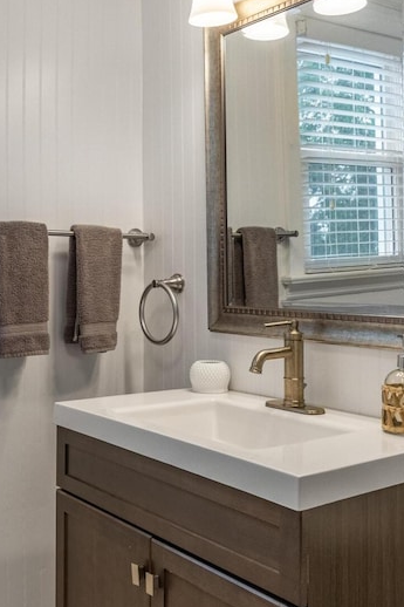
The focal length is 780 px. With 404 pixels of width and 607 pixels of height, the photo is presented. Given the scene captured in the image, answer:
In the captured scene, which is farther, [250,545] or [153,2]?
[153,2]

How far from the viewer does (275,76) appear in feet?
6.34

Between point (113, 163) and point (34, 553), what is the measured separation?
1.15m

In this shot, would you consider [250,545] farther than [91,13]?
No

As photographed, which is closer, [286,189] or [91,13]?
[286,189]

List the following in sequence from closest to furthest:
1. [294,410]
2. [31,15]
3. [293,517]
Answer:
[293,517]
[294,410]
[31,15]

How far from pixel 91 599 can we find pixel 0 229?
0.92 metres

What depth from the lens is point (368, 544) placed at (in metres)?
1.36

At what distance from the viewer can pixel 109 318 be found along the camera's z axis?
7.32 ft

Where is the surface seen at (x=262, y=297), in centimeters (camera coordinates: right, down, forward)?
(15, -2, 200)

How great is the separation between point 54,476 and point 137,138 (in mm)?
1050

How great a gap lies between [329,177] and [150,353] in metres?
0.88

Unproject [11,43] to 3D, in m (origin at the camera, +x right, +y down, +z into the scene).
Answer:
(-0.54, -0.73, 2.11)

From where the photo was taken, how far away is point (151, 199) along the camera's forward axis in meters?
2.39

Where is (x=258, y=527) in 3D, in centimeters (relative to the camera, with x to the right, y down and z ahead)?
(9, 37, 135)

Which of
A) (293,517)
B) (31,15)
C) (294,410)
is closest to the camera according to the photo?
(293,517)

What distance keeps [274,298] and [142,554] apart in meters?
0.70

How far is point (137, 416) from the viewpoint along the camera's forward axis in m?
1.80

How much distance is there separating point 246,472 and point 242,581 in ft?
0.65

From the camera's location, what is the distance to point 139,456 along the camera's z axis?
1.61 m

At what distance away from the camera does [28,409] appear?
86.5 inches

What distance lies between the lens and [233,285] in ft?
6.83

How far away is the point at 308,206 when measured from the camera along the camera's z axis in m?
1.87
